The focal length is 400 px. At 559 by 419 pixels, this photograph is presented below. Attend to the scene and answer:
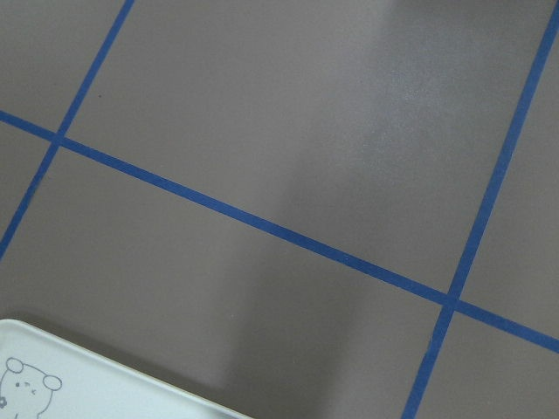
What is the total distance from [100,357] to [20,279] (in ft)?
0.371

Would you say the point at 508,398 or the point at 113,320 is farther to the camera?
the point at 113,320

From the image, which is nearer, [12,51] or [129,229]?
[129,229]

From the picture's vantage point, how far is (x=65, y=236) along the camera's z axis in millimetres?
392

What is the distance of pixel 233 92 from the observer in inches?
15.63

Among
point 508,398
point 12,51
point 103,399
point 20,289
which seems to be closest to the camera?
point 508,398

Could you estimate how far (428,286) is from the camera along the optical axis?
1.140ft

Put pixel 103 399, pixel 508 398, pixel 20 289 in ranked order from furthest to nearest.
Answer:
pixel 20 289
pixel 103 399
pixel 508 398

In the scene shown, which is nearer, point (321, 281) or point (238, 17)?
point (321, 281)

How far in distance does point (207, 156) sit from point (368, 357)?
234 millimetres

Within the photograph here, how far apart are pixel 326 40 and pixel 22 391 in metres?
0.437

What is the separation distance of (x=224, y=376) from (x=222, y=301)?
0.065m

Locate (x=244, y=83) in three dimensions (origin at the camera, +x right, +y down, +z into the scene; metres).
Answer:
(-0.034, -0.123, 0.397)

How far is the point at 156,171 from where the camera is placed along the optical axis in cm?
39.2

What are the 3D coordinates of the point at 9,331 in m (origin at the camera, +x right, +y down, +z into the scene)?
(-0.253, 0.116, 0.375)

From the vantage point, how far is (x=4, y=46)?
1.430ft

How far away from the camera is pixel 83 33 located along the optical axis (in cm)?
42.7

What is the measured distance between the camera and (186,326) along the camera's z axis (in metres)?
0.365

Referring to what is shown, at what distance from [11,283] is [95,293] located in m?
0.088

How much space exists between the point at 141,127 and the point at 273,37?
16.0cm

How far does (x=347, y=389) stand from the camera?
34.1cm

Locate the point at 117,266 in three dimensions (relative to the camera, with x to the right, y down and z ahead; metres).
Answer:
(-0.153, 0.056, 0.381)

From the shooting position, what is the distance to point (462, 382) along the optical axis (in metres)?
0.332
